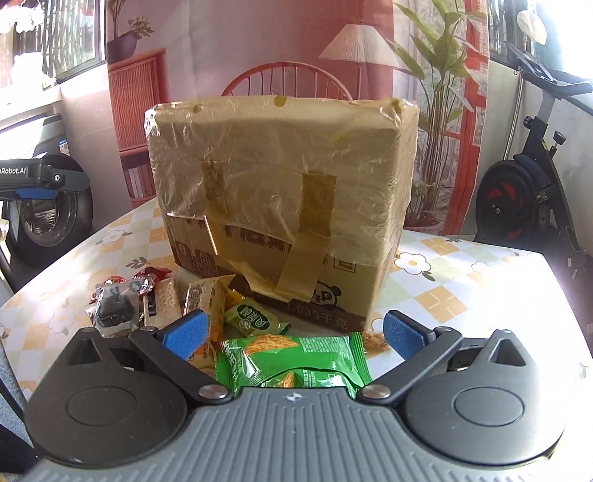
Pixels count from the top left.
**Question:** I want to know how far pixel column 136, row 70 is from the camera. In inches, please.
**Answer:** 23.5 in

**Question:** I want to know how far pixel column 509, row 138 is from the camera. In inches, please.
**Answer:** 41.7 in

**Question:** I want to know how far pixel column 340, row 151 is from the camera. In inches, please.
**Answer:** 7.7 in

